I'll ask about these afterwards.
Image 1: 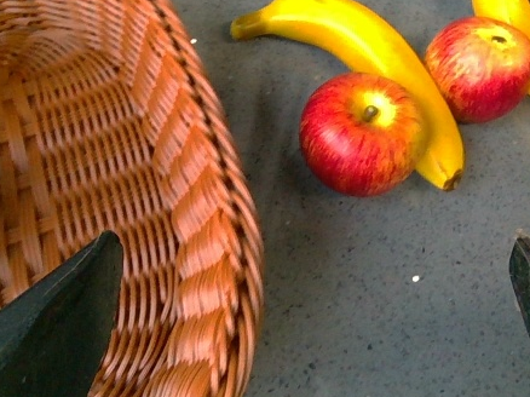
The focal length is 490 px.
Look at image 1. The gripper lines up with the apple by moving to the right.
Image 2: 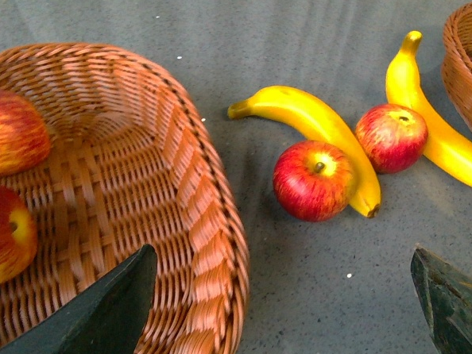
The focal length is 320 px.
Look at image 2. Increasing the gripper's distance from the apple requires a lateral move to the left.
